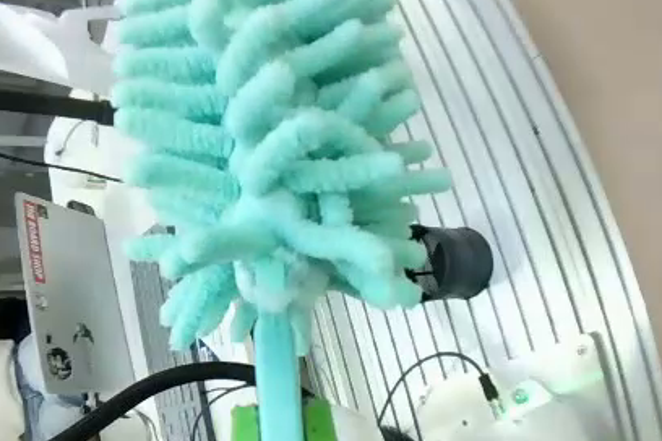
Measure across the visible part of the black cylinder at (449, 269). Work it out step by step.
True size ≈ 5.9 cm
Endpoints: (449, 296), (451, 228)
Size in pixels = √((451 − 449)² + (296 − 228)²) = 68 px
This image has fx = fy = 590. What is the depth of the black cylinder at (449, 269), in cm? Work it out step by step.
Depth = focal length × true size / size in pixels = 590 × 5.9 / 68 = 51.2 cm
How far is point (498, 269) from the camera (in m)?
0.50
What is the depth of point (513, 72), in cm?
47.9
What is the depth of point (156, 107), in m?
0.13
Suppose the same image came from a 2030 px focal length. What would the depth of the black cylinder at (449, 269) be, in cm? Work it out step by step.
Depth = focal length × true size / size in pixels = 2030 × 5.9 / 68 = 176.1 cm
